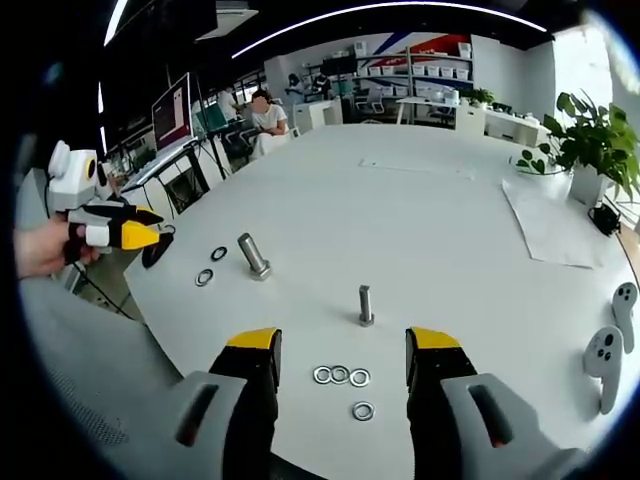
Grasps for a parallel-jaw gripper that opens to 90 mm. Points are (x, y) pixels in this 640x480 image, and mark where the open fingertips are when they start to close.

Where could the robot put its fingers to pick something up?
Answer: [[337, 305], [393, 307]]

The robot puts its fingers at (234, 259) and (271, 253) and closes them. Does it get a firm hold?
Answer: Yes

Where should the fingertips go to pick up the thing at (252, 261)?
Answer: [[239, 263], [265, 245]]

